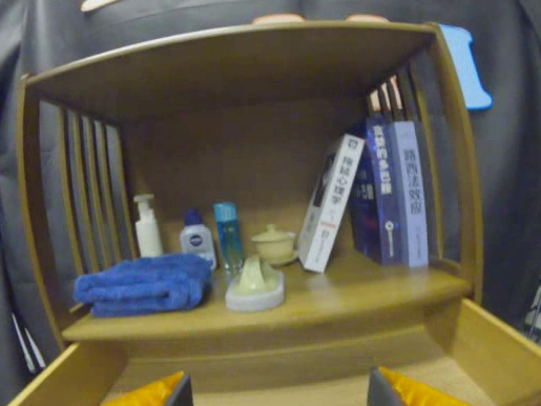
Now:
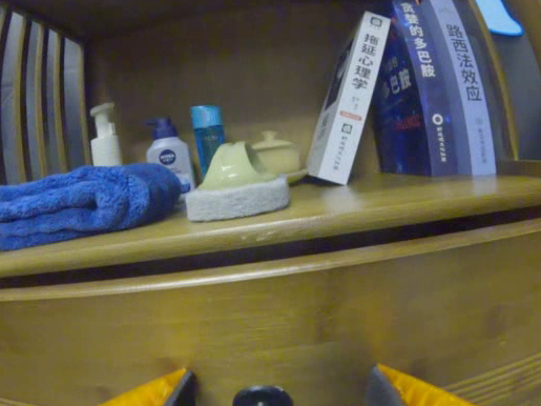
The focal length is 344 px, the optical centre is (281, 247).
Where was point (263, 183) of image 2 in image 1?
[271, 292]
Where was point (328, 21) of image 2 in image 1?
[319, 118]
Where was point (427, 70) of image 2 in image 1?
[385, 188]
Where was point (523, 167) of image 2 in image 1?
[443, 264]
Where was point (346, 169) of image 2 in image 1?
[324, 261]
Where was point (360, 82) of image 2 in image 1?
[337, 198]
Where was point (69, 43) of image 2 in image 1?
[109, 129]
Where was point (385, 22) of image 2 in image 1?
[359, 143]
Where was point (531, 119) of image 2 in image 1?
[490, 186]
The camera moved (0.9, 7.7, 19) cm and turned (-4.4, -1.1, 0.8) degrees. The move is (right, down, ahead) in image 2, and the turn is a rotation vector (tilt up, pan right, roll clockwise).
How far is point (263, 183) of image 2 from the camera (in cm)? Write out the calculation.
In image 1: (271, 292)
Lens distortion: too large to triangulate
Estimated depth ≈ 22.4 cm
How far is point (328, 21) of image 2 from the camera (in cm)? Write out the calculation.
In image 1: (319, 118)
Lens distortion: too large to triangulate
Estimated depth ≈ 46.2 cm
